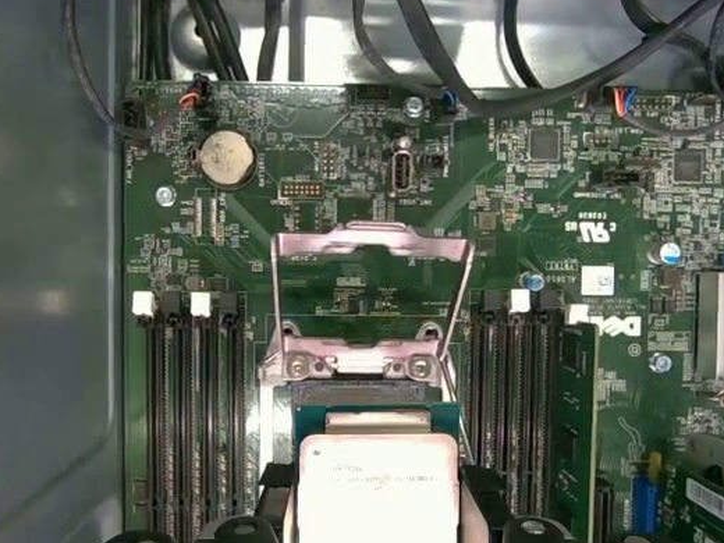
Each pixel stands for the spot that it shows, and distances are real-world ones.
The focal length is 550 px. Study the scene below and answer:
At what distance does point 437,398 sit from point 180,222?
12.2cm

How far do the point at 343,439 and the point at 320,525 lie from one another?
23 mm

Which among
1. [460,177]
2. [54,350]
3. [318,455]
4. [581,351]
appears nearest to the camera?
[318,455]

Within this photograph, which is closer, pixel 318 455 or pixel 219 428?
pixel 318 455

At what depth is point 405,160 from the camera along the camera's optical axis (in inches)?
8.05

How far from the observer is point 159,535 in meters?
0.102

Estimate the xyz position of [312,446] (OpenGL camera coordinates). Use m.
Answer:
(-0.013, -0.045, -0.141)

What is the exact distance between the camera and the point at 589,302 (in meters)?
0.222

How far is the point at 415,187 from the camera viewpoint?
0.712 feet

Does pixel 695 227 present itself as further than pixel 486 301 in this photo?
Yes

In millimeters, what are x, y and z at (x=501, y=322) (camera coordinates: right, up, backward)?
(54, -20, -213)

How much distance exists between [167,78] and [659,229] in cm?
20.8

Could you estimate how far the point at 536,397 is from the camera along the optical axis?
218 mm

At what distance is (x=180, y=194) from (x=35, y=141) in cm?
6.5

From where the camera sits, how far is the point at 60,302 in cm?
16.7

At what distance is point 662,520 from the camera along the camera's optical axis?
0.688 feet

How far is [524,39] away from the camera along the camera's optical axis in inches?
9.08

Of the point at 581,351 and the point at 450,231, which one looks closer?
the point at 581,351

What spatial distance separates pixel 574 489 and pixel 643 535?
0.341ft

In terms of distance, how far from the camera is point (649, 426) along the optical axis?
225 mm

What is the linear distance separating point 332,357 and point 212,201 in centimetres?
7.6

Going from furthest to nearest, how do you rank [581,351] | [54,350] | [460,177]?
[460,177] → [581,351] → [54,350]

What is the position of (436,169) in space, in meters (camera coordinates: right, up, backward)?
(0.028, 0.039, -0.211)
